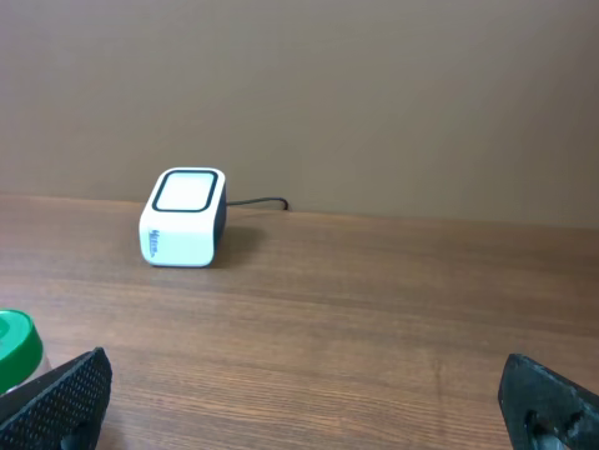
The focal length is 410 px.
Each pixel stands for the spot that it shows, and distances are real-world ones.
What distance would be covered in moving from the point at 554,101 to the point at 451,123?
0.134 meters

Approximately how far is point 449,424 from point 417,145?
0.393 meters

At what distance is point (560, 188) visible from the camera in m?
0.580

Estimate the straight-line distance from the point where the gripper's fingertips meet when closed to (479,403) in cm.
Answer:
28.3

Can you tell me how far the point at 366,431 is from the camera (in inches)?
11.52

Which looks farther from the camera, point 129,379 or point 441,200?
point 441,200

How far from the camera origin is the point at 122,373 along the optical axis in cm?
34.3

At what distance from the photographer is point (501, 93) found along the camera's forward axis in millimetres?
537

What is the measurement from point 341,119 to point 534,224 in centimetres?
33.6

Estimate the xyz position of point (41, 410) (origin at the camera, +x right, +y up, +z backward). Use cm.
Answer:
(-4.5, -3.3, -7.2)

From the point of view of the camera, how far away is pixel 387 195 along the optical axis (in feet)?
2.046

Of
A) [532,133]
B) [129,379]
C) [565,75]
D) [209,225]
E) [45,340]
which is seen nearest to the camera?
[129,379]

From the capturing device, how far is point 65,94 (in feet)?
2.064

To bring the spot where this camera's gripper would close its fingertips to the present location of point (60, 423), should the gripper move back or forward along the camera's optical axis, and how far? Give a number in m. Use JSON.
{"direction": "back", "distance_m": 0.018}

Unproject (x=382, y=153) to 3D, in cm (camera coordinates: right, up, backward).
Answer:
(12.3, 10.6, -59.6)

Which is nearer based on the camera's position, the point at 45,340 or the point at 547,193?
the point at 45,340

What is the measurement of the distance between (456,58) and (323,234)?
295mm

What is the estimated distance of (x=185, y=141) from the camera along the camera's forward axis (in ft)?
2.080

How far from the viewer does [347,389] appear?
329 millimetres

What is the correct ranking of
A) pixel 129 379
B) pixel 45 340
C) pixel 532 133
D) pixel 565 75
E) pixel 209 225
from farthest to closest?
1. pixel 532 133
2. pixel 565 75
3. pixel 209 225
4. pixel 45 340
5. pixel 129 379

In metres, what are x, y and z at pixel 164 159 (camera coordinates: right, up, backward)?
(-0.217, 0.105, -0.652)

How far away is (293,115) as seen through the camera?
592 millimetres

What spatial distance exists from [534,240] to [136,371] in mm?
537

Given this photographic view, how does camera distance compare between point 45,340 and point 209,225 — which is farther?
point 209,225

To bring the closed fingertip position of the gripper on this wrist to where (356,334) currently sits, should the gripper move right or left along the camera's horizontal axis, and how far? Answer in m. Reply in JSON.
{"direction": "right", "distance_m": 0.054}

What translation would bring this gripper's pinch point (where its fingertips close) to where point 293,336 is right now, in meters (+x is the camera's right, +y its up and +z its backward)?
(-0.006, -0.072, -0.290)

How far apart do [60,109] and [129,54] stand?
0.155 meters
